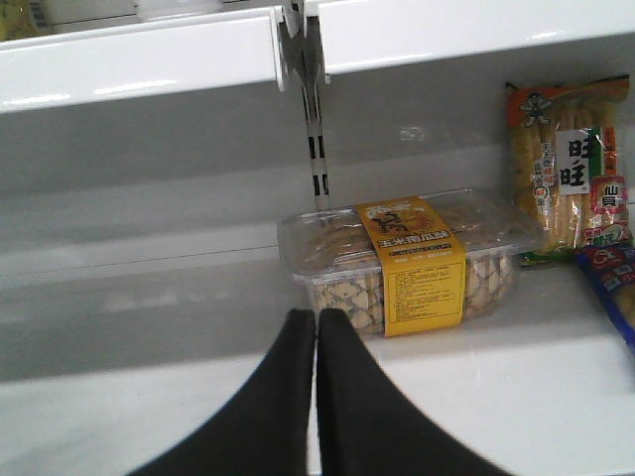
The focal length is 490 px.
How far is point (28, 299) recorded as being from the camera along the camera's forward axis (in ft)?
2.112

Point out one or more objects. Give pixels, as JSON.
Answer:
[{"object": "clear snack box", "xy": [407, 262]}]

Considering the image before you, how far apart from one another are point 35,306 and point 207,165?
28.5cm

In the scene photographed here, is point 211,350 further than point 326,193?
No

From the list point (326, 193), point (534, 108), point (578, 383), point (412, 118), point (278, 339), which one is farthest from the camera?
point (326, 193)

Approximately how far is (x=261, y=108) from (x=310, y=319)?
1.639ft

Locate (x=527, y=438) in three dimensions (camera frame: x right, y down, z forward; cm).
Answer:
(14.7, 15.3, 35.1)

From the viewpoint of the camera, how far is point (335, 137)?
1.945 feet

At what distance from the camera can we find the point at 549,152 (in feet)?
1.763

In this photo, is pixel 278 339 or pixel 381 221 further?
pixel 381 221

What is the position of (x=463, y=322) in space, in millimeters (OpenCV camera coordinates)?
(141, 98, 479)

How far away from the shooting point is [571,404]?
0.373 meters

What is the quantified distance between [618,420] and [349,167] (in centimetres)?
37.5

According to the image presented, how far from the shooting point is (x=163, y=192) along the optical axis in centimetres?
62.3

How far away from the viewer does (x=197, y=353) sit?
1.614 feet

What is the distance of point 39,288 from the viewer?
2.192ft

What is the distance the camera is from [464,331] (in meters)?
0.467

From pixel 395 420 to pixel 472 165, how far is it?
0.573 meters
